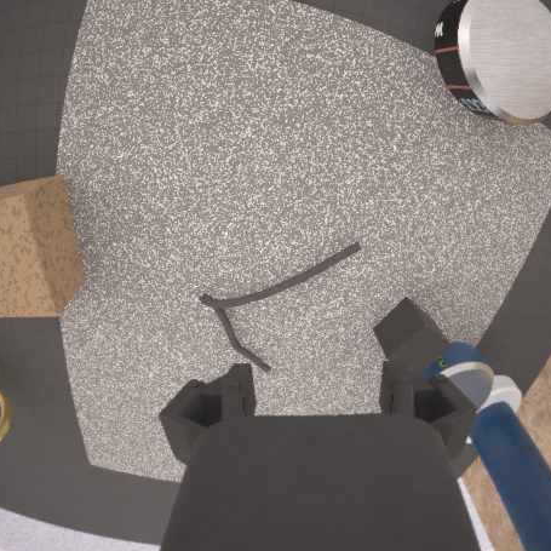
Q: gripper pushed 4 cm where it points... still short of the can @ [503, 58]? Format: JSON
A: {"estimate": true}
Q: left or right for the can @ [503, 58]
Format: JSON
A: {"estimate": "right"}
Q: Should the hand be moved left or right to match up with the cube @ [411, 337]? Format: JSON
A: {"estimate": "right"}
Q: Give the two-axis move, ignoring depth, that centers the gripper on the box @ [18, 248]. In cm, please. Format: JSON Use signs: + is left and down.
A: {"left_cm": 15.7, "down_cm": -6.3}
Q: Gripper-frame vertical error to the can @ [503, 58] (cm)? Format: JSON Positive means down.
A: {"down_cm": -15.6}
